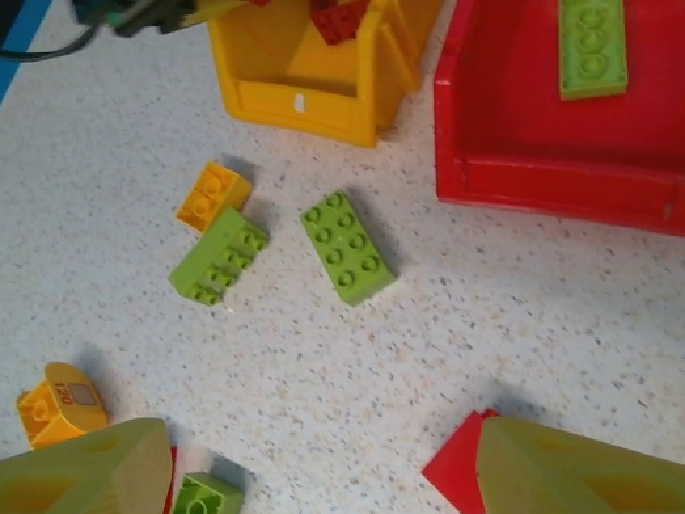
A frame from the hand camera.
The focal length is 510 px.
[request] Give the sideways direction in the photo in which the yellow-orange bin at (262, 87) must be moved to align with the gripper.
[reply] right
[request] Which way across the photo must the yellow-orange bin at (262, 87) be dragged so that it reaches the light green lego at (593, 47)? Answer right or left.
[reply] right
